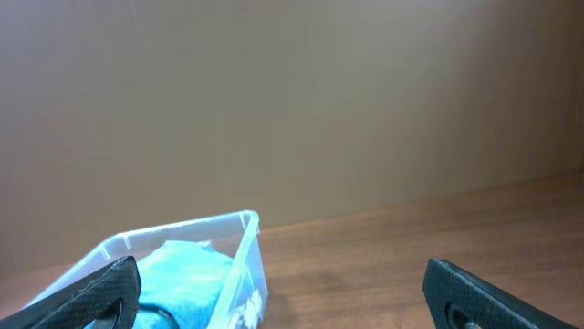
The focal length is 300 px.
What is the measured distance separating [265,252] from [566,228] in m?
0.492

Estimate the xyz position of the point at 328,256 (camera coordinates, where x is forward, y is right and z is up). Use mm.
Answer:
(524, 70, -164)

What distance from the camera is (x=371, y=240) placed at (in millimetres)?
535

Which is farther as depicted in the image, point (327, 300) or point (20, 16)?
point (20, 16)

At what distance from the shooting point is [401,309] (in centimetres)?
38.2

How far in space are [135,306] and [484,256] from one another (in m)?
0.489

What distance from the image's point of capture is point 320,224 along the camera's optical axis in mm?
633

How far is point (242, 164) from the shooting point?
62.3cm

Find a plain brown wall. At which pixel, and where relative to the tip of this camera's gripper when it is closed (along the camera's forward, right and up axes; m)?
[292,91], offset (0.471, 0.006, 0.171)

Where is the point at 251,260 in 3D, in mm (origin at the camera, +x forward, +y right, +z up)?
(400, -51, -132)

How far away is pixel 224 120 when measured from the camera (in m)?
0.592

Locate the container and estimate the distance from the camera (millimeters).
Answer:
(243, 265), 336 millimeters

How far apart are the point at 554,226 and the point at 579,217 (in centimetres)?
4.6

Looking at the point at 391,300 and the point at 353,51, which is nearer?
the point at 391,300

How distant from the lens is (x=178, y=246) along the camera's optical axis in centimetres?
45.7

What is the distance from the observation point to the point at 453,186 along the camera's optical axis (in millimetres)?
613

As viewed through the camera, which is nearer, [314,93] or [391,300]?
[391,300]

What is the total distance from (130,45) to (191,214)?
36.5 centimetres

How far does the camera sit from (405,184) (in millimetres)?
617
